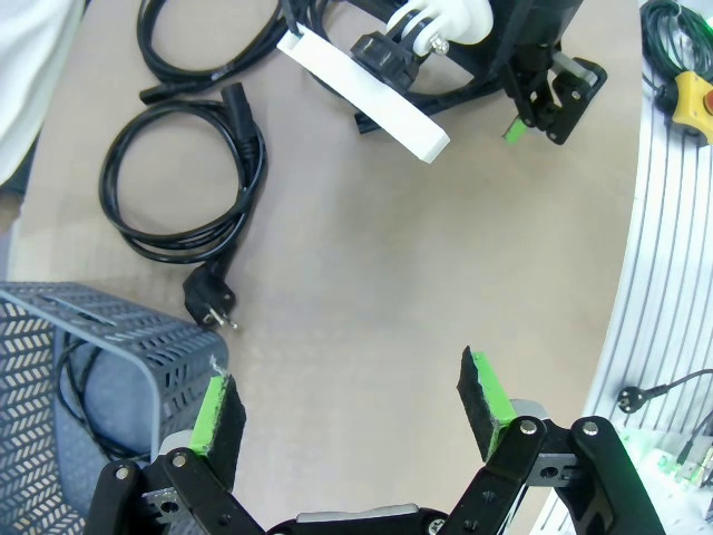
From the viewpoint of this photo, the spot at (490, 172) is 0.30 m away.
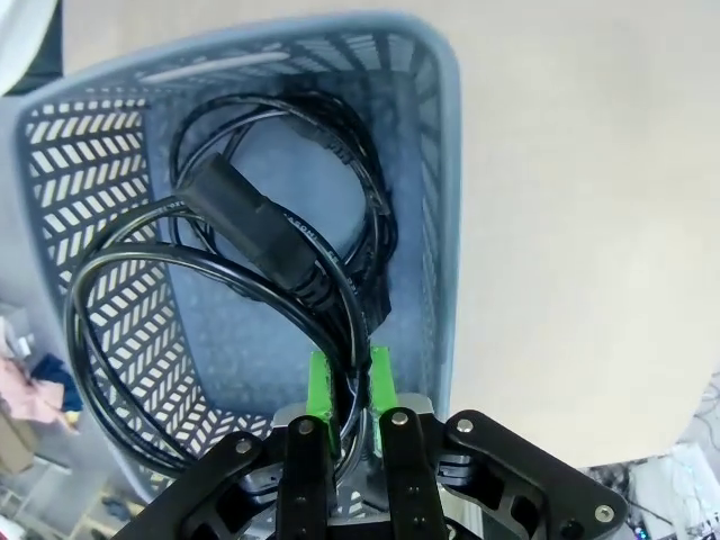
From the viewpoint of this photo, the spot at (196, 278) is 0.31 m away.
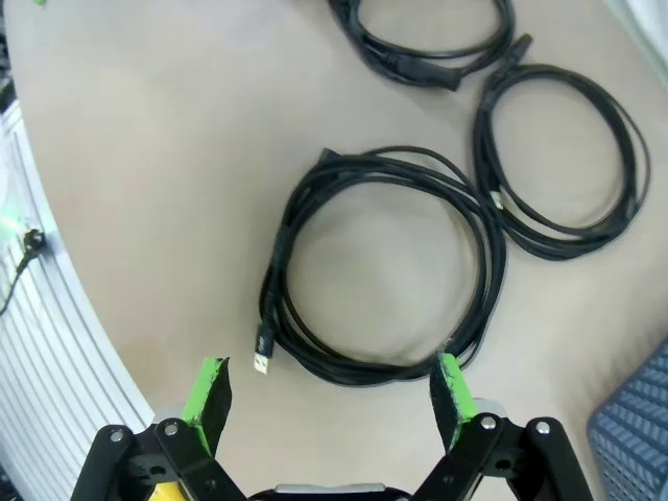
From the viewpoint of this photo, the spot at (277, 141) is 0.28 m away.
